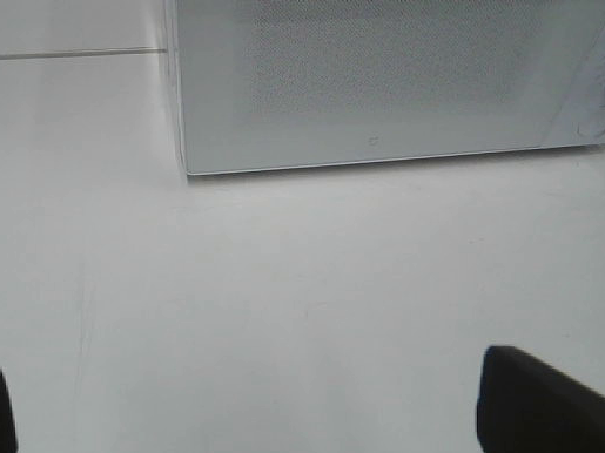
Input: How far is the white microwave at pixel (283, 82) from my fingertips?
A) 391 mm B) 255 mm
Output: A)
